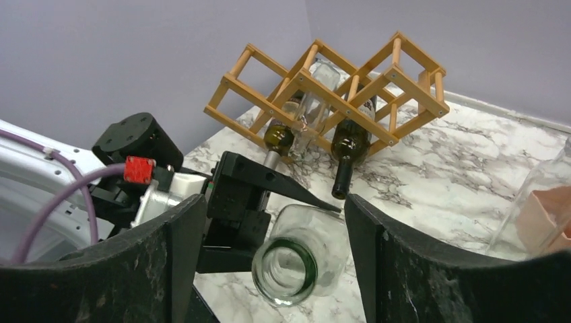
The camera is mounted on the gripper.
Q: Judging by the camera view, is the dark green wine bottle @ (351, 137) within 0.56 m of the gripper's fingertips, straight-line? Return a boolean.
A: true
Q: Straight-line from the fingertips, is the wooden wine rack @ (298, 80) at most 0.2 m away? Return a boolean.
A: false
